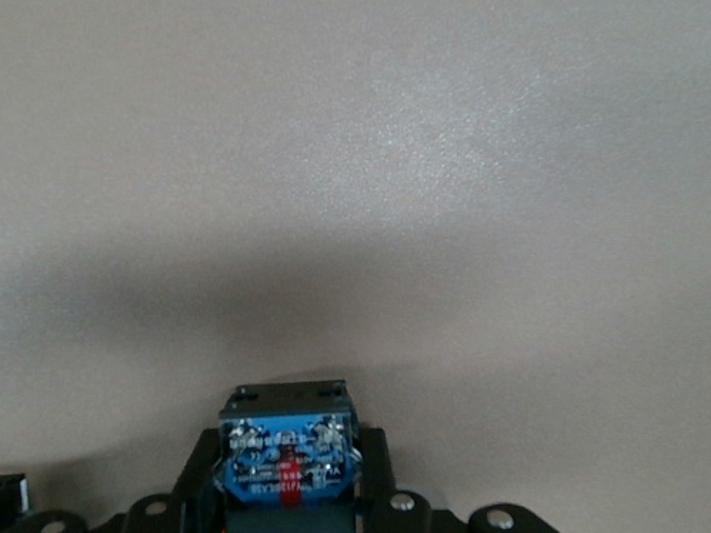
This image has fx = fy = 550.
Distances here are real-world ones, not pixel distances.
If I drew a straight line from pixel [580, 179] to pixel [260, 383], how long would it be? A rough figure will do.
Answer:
Around 11 centimeters
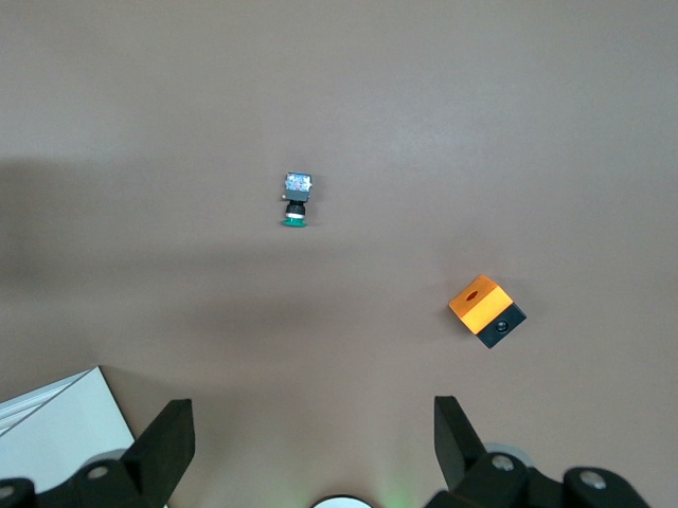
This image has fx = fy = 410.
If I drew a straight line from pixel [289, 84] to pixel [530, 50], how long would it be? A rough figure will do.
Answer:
Around 35 centimeters
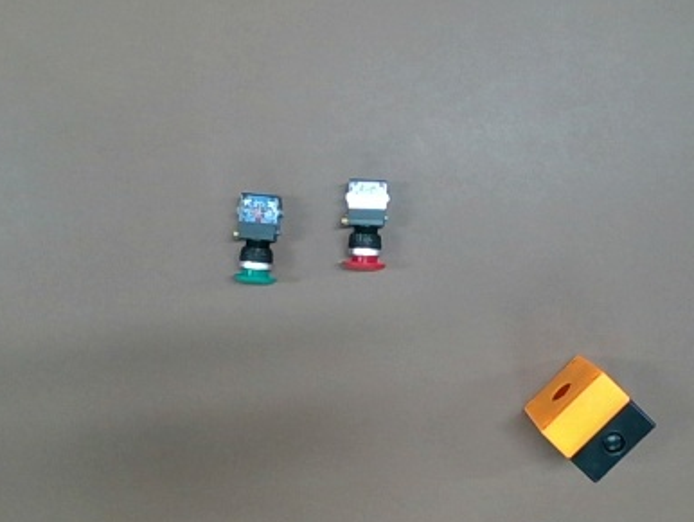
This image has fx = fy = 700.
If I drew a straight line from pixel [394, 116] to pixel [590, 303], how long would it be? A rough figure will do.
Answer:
Around 25 centimeters
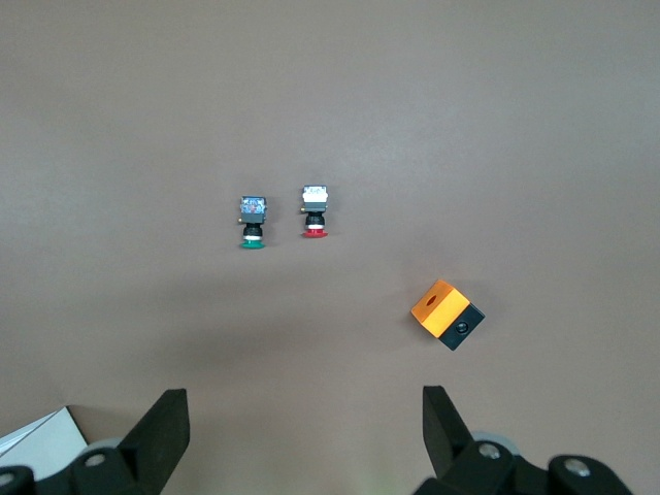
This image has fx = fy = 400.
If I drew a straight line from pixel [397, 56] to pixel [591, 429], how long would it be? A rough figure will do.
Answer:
Around 70 centimeters
